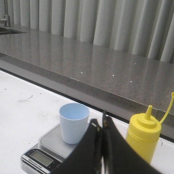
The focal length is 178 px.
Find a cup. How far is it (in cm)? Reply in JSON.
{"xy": [74, 123], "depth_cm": 40.9}
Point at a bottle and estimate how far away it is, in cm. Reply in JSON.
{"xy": [142, 139], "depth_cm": 33.9}
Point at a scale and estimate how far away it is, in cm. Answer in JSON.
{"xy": [49, 142], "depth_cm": 44.9}
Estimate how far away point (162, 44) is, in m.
1.130
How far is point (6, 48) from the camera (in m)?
0.966
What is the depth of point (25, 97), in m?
0.705
